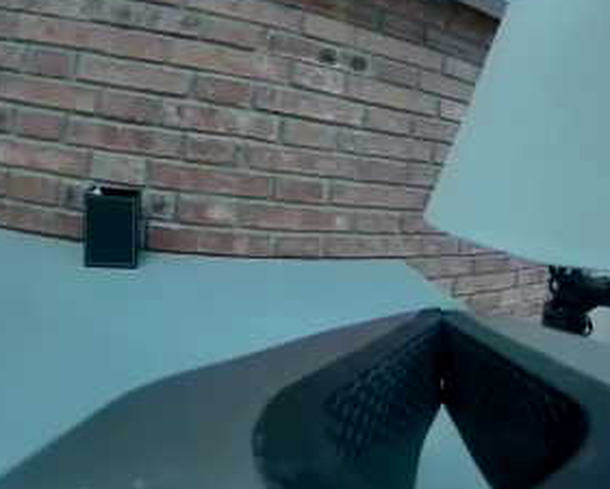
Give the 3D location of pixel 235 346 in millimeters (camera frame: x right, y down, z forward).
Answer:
(-89, 127, 445)

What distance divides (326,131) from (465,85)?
0.400 meters

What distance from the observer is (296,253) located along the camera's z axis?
2.501ft

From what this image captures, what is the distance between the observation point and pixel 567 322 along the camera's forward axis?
0.194 m

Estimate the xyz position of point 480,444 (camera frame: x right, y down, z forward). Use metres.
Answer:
(0.049, 0.067, 0.093)

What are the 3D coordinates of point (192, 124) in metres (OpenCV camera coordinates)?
(-0.235, -0.223, 0.659)

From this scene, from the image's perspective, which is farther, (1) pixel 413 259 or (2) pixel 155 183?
(1) pixel 413 259

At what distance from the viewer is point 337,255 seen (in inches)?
30.73

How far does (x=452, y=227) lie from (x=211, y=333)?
0.380 m

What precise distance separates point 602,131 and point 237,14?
0.714 meters

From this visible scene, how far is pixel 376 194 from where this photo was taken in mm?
756

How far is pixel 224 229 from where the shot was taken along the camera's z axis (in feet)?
2.378

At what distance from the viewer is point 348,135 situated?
70.8cm

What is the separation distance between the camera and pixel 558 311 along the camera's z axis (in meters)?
0.197

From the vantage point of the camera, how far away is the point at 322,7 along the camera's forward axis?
2.021ft

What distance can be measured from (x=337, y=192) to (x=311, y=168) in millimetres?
79

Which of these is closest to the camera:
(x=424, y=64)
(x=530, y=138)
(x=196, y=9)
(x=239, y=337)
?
(x=530, y=138)

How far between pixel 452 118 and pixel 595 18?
700 millimetres

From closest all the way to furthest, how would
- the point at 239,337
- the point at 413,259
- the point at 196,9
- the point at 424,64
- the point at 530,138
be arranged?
1. the point at 530,138
2. the point at 239,337
3. the point at 196,9
4. the point at 424,64
5. the point at 413,259

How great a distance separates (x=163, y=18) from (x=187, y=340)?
0.584m

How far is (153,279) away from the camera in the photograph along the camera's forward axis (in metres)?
0.600

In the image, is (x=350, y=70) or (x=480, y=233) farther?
(x=350, y=70)

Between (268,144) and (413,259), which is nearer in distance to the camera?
(268,144)
